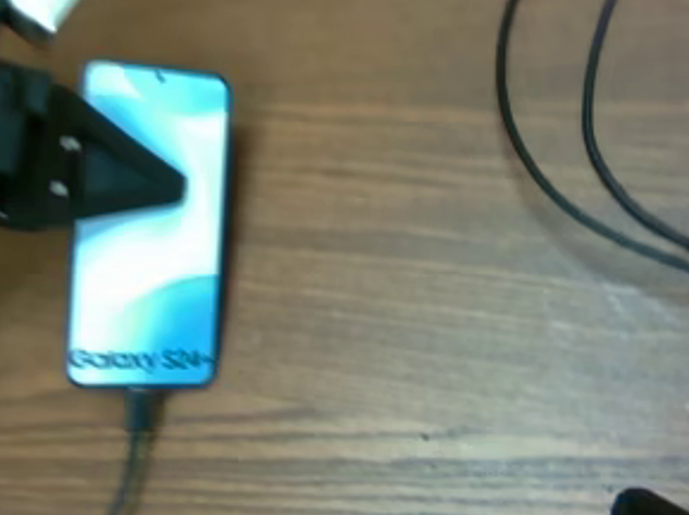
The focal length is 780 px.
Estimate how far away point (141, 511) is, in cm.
39.0
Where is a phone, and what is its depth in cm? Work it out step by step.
Location: (146, 277)
Edges: (140, 385), (158, 66)
Span in pixels = √((158 - 140)² + (385 - 66)²) = 320 px
True span ≈ 16.4 cm
Distance from the camera = focal length × true span / span in pixels = 780 × 16.4 / 320 = 40.0 cm
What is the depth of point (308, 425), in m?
0.375
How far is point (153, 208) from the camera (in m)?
0.387
